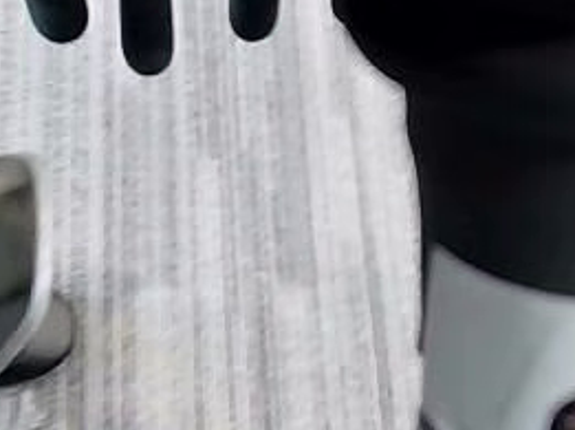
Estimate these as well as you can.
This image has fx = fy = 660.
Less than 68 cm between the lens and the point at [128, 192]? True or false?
True
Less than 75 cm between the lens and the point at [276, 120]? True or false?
True
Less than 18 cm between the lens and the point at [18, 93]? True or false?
False
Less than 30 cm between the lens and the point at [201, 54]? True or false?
False
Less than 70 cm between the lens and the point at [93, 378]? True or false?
True
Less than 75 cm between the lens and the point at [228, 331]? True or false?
True
